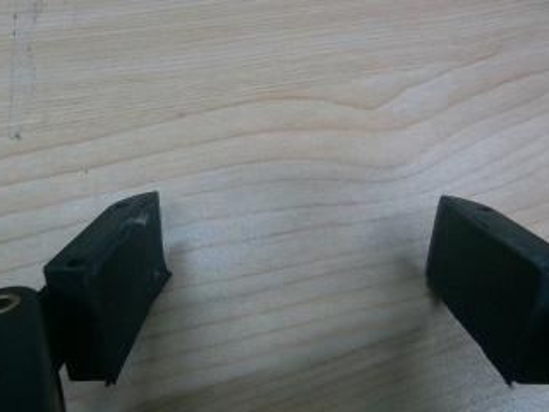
Query: What distance is the surface at 187,158 from the camera at, in m? Use a full sentence.
Result: The surface at 187,158 has a depth from the camera of 0.119 m.
Query: Of the surface at 55,266 and the surface at 318,84, which one is farther from the camera? Use a full sentence.
Result: Of the surface at 318,84 and the surface at 55,266, the one with the larger depth is the surface at 318,84.
Query: If you stretched a string from the surface at 318,84 straight to the surface at 546,390, how long would it be, in m? Use a full sentence.
Result: The distance separating the surface at 318,84 and the surface at 546,390 is roughly 0.109 m.
Query: which of the surface at 417,88 and the surface at 546,390 does the camera see from farther away
Use a full sentence.
Result: Between the surface at 417,88 and the surface at 546,390, the greater distance from the camera belongs to the surface at 417,88.
